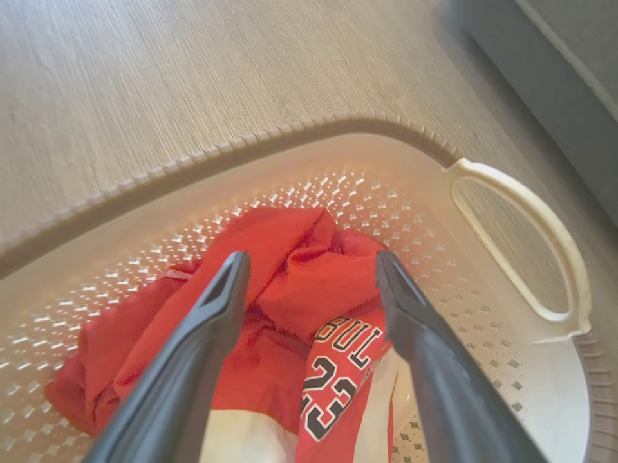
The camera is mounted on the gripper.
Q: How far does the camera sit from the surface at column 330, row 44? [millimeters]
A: 408 mm
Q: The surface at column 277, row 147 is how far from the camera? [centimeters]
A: 16.5 cm
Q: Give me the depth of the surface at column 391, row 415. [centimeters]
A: 23.1 cm
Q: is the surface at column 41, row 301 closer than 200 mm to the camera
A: yes
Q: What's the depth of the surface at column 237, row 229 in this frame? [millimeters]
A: 196 mm
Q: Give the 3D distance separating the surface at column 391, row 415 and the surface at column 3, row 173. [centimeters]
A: 38.1 cm
